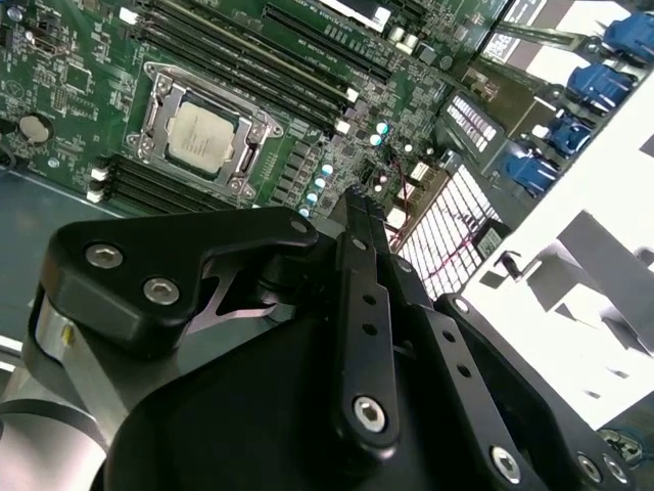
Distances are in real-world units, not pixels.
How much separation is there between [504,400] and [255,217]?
0.246 ft

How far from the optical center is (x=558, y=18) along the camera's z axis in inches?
9.85

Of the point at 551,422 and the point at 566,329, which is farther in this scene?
the point at 566,329

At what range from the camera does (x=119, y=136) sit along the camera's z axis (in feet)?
0.98

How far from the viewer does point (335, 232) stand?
13.2cm

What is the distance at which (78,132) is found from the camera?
299mm

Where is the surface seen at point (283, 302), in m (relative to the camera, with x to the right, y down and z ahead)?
(-0.011, 0.016, 0.109)

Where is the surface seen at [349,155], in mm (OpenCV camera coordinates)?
(18, -65, 301)

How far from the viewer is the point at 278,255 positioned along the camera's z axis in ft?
0.34

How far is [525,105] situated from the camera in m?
0.18

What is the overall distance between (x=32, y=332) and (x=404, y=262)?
0.319 ft

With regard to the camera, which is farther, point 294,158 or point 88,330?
point 294,158

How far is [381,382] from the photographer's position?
0.07 m

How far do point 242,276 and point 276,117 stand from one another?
20.7cm

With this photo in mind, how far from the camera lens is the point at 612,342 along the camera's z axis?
1.378ft

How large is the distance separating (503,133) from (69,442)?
408 millimetres

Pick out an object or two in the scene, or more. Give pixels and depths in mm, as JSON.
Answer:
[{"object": "cpu", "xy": [201, 136], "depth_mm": 289}]

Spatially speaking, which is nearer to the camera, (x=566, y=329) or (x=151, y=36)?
(x=151, y=36)
